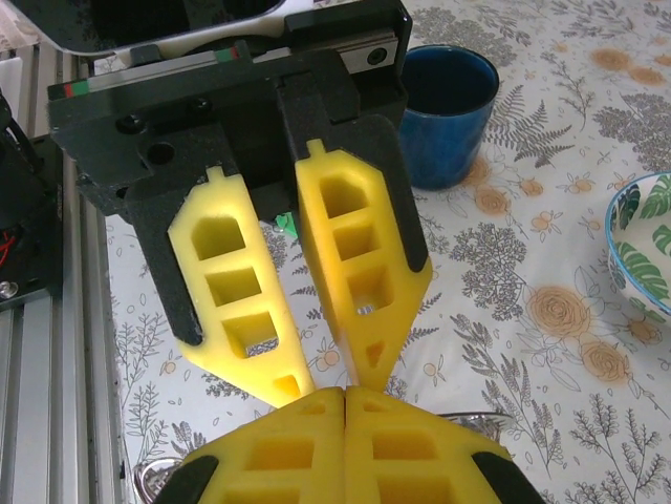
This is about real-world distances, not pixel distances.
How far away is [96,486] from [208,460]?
0.848 ft

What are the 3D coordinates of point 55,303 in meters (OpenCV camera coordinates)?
(-0.226, 0.042, 0.322)

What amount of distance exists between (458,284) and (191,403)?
0.207 m

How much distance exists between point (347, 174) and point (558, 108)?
396 mm

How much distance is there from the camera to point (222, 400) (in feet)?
0.893

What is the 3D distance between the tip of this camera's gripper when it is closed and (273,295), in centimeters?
3.0

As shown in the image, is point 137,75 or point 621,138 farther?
point 621,138

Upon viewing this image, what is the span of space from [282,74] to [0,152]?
32.5 centimetres

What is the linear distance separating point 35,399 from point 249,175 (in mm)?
269

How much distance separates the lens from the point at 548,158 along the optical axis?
372 mm

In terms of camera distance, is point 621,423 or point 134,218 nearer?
point 134,218

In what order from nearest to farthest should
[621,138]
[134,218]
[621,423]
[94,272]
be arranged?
1. [134,218]
2. [621,423]
3. [94,272]
4. [621,138]

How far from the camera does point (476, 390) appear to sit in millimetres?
265

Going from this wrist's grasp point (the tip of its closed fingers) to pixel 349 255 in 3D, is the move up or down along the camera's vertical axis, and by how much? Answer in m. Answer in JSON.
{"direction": "up", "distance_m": 0.035}

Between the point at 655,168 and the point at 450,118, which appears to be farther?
the point at 655,168

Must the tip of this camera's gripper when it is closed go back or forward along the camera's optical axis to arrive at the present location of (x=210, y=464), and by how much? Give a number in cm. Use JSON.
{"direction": "back", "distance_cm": 3.2}

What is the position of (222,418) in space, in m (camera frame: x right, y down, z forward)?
(-0.076, 0.109, 0.266)

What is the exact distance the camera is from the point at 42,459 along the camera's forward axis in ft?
0.852

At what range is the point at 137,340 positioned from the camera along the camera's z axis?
0.300 meters

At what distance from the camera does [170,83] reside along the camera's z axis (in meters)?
0.098

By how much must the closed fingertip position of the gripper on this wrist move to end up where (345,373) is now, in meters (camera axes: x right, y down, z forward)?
(0.003, 0.046, 0.184)

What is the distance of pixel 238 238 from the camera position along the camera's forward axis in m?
0.103

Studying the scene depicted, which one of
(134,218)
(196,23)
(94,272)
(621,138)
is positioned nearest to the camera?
(134,218)

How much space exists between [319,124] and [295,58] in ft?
0.065

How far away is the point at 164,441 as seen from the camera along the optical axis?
0.854 ft

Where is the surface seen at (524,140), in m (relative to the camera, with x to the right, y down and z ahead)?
(0.176, -0.106, 0.386)

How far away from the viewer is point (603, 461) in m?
0.238
